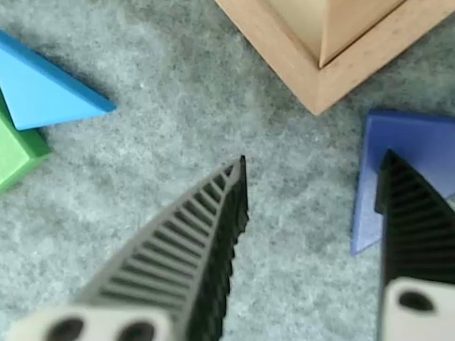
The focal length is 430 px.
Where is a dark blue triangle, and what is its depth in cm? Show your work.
Position in the image: (449, 149)
Opposite edges: (399, 111), (450, 196)
Span in the image = sqrt((450 - 399)^2 + (196 - 111)^2) = 99 px
Actual span ≈ 3.0 cm
Distance from the camera = focal length * actual span / span in the image = 430 * 3.0 / 99 = 13.0 cm
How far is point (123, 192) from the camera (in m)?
0.142
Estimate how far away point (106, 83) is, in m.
0.133
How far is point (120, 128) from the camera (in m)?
0.137
